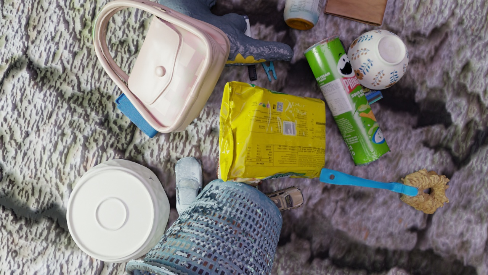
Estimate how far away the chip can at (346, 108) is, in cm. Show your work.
Edge pixels: (320, 41), (375, 160)
True span parallel to the image plane ≈ 24.2 cm
Span in the image = sqrt((375 - 320)^2 + (160 - 41)^2) = 131 px
Focal length ≈ 350 px
Distance = focal length * true span / span in the image = 350 * 24.2 / 131 = 64.7 cm
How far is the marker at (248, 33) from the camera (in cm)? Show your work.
Edge pixels: (244, 15), (253, 80)
True span parallel to the image plane ≈ 13.1 cm
Span in the image = sqrt((253 - 244)^2 + (80 - 15)^2) = 66 px
Distance = focal length * true span / span in the image = 350 * 13.1 / 66 = 69.5 cm
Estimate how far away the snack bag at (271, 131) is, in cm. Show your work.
Edge pixels: (219, 131), (325, 131)
True span parallel to the image plane ≈ 18.1 cm
Span in the image = 325 - 219 = 106 px
Distance = focal length * true span / span in the image = 350 * 18.1 / 106 = 59.8 cm
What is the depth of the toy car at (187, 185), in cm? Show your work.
Edge pixels: (178, 159), (180, 215)
True span parallel to the image plane ≈ 10.8 cm
Span in the image = sqrt((180 - 178)^2 + (215 - 159)^2) = 56 px
Distance = focal length * true span / span in the image = 350 * 10.8 / 56 = 67.5 cm
